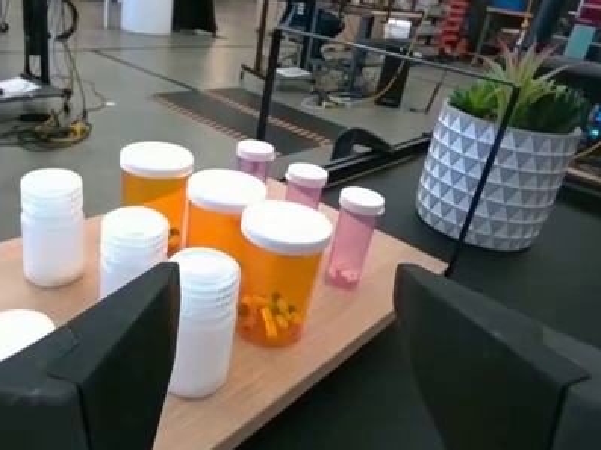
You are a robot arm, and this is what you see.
Along its longest axis, the white bottle at 50,187 measures 0.064 m.
From the image, the width of the white bottle at 50,187 is estimated at 0.032 m.
When the pinkish medicine bottle at 359,202 and the white bottle at 50,187 are compared by camera distance, the farther is the pinkish medicine bottle.
